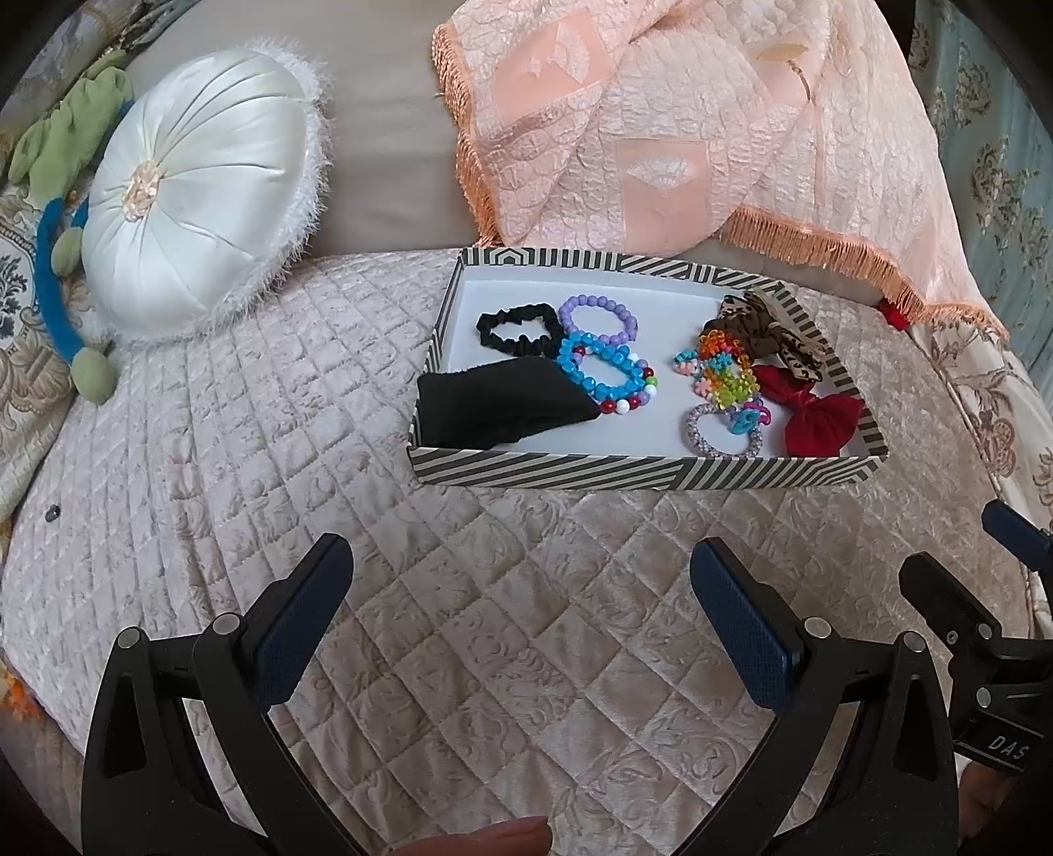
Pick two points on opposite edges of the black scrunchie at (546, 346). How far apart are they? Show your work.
Real size ≈ 6.8 cm
Opposite edges: (476, 326), (565, 332)
Size in pixels = √((565 - 476)² + (332 - 326)²) = 89 px
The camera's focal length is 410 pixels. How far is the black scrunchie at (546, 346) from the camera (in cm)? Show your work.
Distance from the camera = focal length × real size / size in pixels = 410 × 6.8 / 89 = 31.3 cm
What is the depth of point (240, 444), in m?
0.247
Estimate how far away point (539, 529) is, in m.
0.215
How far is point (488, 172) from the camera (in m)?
0.368
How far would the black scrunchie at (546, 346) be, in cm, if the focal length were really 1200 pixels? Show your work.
Distance from the camera = focal length × real size / size in pixels = 1200 × 6.8 / 89 = 91.7 cm
